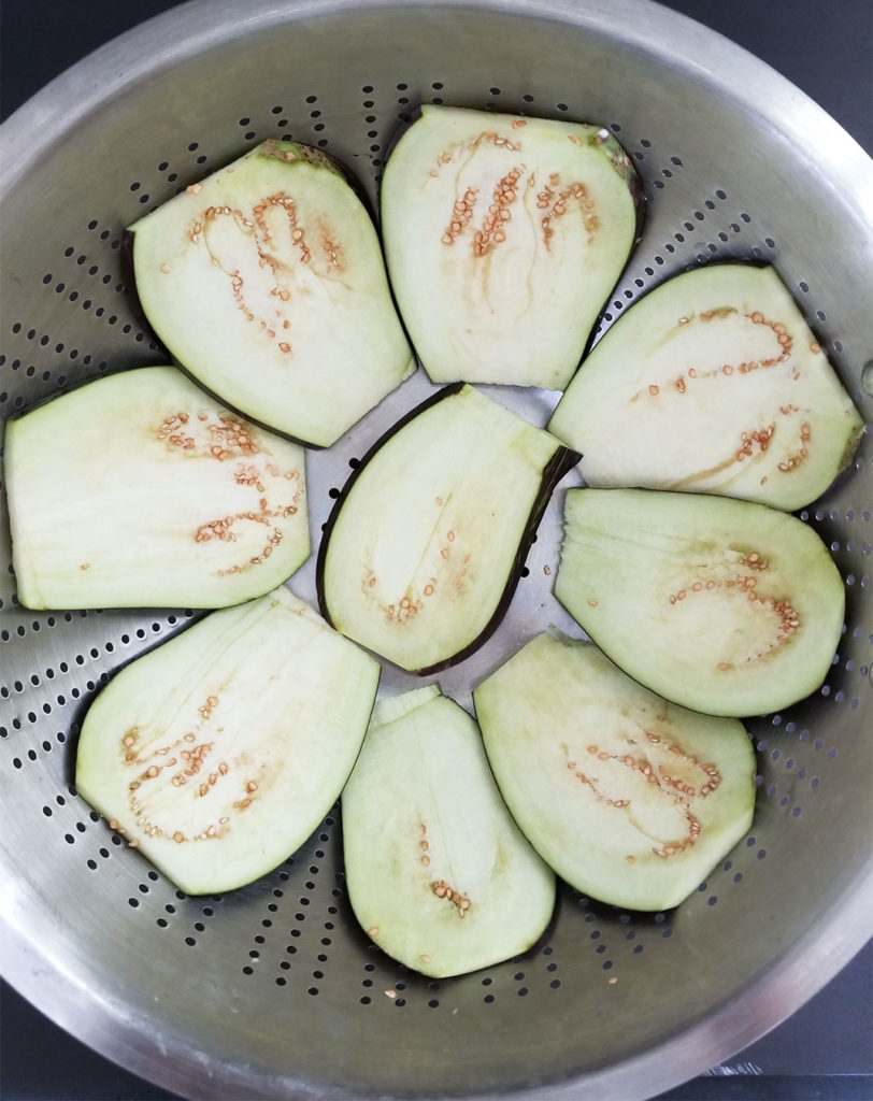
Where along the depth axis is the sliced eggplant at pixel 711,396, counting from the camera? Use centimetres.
It's 42.1cm away.

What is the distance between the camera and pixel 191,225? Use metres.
Roughly 0.406m.

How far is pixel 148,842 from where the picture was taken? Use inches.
16.3in or so.

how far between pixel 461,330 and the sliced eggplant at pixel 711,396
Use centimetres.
Straight line: 8.2cm.

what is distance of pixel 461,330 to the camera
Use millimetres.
427mm, roughly.

